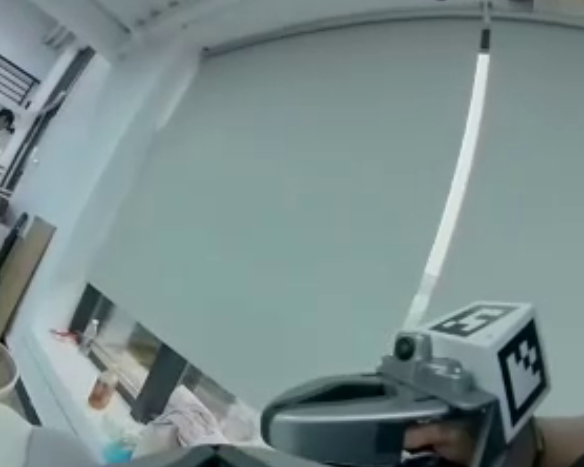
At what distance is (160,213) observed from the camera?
1.559m

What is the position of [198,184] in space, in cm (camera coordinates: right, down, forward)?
(-44.7, -25.1, 151.4)

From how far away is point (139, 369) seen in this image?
148.8 centimetres

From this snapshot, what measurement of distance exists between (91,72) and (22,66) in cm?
368.6

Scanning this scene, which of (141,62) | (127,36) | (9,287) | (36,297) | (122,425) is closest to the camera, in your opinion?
(122,425)

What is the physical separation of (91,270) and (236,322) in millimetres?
1177

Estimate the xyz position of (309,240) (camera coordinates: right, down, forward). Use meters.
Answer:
(0.062, 0.024, 1.106)

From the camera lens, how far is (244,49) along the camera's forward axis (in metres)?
1.917

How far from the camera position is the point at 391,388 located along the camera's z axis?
19.8 cm

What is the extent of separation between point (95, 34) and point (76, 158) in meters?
1.274

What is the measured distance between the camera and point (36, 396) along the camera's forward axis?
1119mm

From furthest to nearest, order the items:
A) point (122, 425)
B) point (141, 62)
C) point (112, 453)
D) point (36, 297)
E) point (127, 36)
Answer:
point (127, 36), point (141, 62), point (36, 297), point (122, 425), point (112, 453)

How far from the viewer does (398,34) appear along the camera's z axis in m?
1.384

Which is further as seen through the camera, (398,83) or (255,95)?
(255,95)

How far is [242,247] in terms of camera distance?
4.006 ft

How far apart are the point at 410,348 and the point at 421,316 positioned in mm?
697

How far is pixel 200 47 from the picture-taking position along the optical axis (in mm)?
2092

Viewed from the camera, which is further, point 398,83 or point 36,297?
point 36,297

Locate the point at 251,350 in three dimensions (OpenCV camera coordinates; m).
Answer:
(-0.129, 0.389, 1.006)

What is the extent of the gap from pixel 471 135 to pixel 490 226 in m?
0.330

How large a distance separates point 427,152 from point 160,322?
1209mm

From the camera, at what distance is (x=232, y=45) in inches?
78.71

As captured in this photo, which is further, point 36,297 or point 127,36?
point 127,36
